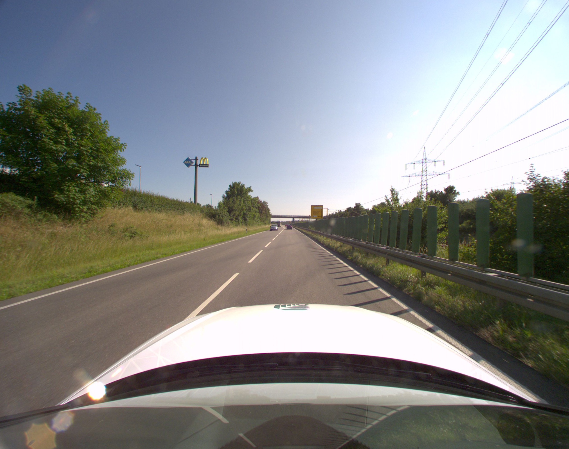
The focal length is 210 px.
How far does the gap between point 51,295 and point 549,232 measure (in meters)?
10.8

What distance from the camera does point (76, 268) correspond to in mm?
7524

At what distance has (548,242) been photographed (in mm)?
4495

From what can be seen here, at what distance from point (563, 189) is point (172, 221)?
896 inches

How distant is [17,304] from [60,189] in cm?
964

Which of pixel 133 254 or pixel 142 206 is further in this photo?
pixel 142 206

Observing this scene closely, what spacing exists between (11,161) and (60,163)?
2278 mm

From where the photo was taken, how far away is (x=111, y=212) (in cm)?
1460

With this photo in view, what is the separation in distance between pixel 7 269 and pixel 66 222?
5785mm

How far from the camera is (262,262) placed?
8419 mm

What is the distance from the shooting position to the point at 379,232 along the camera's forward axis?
8.42 m

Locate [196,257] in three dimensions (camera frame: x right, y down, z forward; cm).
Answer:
(-435, 159, 1011)

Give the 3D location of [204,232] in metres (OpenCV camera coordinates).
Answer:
(-9.12, 1.04, 23.13)

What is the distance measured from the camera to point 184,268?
7.45 metres

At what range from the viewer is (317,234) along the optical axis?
25447 mm

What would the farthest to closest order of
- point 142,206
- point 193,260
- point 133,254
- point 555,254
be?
point 142,206 → point 133,254 → point 193,260 → point 555,254

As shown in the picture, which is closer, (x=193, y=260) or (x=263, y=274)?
(x=263, y=274)

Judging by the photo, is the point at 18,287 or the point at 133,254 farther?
the point at 133,254

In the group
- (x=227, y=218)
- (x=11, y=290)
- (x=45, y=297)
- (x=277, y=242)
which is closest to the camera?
(x=45, y=297)

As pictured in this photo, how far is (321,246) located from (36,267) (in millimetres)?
13016

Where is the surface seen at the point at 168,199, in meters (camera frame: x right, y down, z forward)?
(-14.67, -2.87, 26.12)

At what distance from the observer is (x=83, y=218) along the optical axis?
11.3 metres

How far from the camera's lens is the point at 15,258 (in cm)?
721
